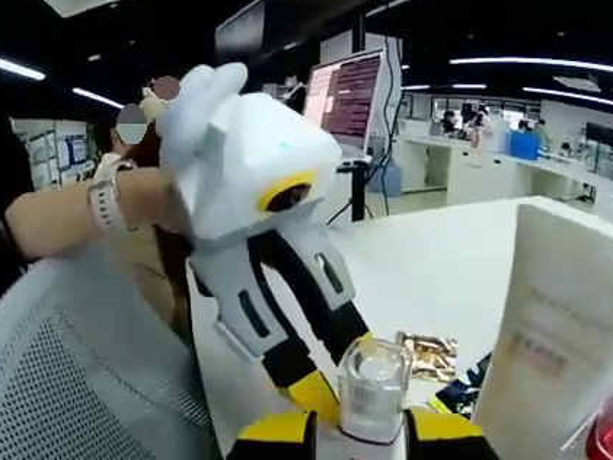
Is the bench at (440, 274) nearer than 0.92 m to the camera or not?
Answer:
yes
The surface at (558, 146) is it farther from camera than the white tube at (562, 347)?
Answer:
yes
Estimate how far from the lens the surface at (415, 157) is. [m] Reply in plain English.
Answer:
The surface at (415, 157) sits about 3.46 m away.
